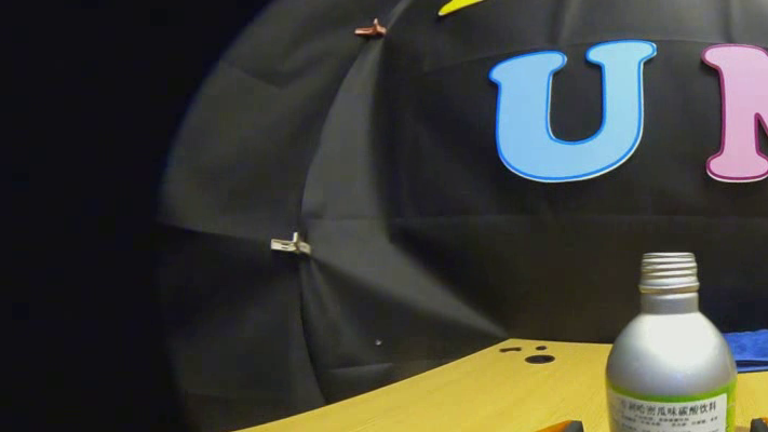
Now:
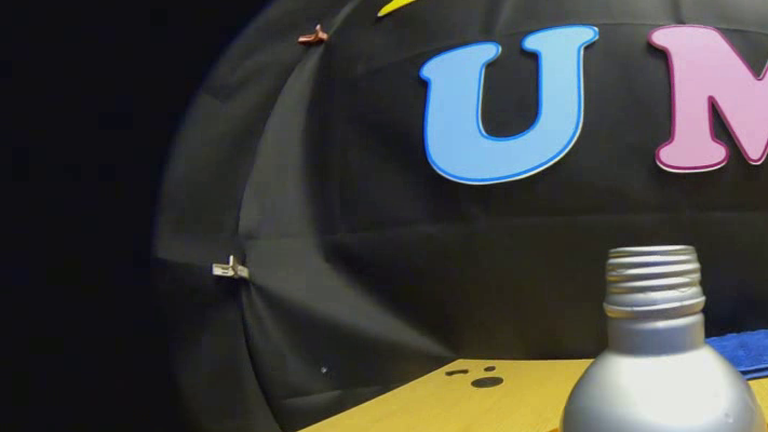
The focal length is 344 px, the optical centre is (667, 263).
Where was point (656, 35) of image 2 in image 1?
[708, 53]
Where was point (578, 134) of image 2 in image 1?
[638, 142]
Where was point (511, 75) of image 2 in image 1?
[577, 83]
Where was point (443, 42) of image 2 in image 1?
[511, 48]
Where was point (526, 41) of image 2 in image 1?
[590, 53]
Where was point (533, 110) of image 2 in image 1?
[597, 118]
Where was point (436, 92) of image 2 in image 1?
[507, 95]
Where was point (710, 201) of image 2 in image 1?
[753, 208]
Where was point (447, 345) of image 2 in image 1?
[503, 325]
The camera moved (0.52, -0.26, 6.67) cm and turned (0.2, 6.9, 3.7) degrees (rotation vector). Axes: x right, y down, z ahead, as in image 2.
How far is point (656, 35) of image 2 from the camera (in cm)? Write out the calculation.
In image 1: (708, 53)
Lens distortion: too large to triangulate
Depth by eye ≈ 45.1 cm
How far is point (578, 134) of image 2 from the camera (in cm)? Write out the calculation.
In image 1: (638, 142)
Lens distortion: too large to triangulate
Depth by eye ≈ 48.3 cm
